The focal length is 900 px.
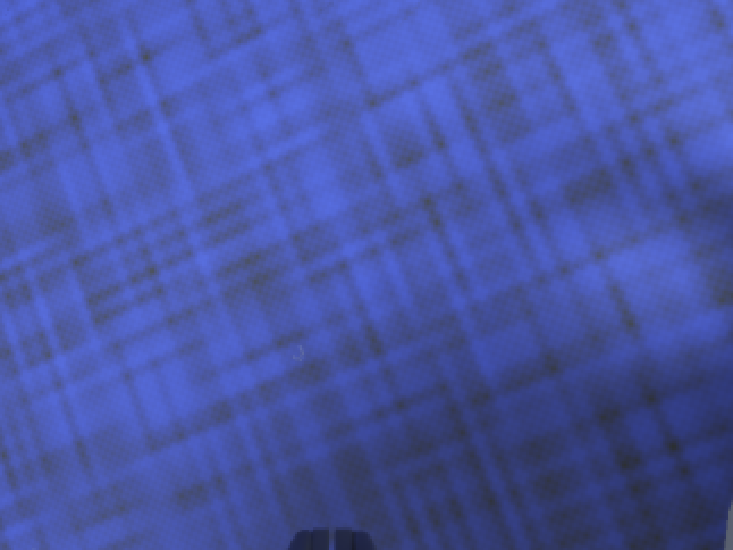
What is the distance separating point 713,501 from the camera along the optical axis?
0.554 feet

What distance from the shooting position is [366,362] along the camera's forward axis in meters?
0.186

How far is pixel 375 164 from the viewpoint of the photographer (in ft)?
0.617

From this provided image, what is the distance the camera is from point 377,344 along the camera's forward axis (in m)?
0.186

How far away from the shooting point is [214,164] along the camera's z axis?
197 mm

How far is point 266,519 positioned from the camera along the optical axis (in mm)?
190
